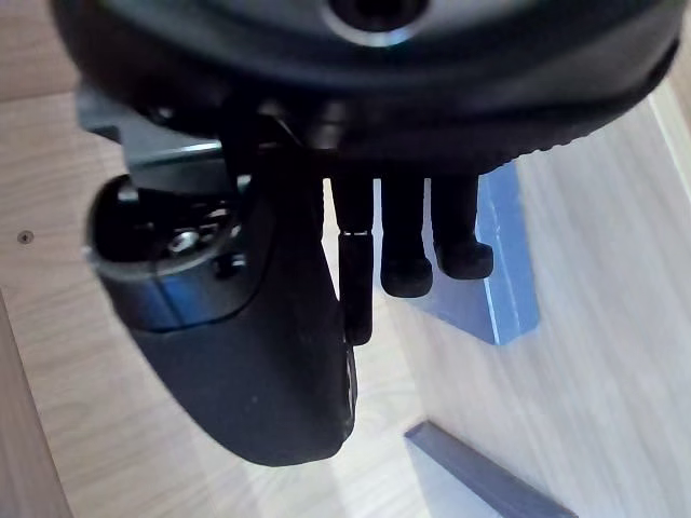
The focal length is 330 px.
Depth of pixel (39, 232) minus depth of pixel (579, 232) (centimetres)? Reply in plain English.
Measured from the camera, pixel (39, 232) sits behind pixel (579, 232) by 11.7cm.
Depth of pixel (53, 128) minus depth of pixel (509, 349) (centimetres)? Reply in plain English.
Measured from the camera, pixel (53, 128) sits behind pixel (509, 349) by 4.8cm.
Depth of pixel (360, 254) minus depth of pixel (335, 337) (centimetres)? Reply in plain English.
Measured from the camera, pixel (360, 254) sits behind pixel (335, 337) by 4.9cm.
Calculate the distance from pixel (335, 337) to pixel (39, 232). [centimetres] Reply in plain English.
The estimated distance from pixel (39, 232) to pixel (335, 337) is 38.2cm.
distance pixel (509, 349) and pixel (360, 254)
[centimetres] Reply in plain English.
Pixel (360, 254) lies at a distance from pixel (509, 349) of about 21.4cm.
